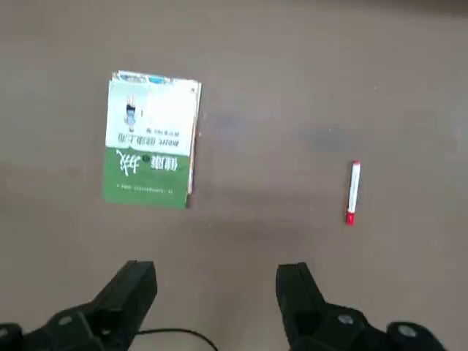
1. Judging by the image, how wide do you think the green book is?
Approximately 178 mm
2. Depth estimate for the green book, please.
Approximately 572 mm
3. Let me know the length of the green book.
Approximately 264 mm
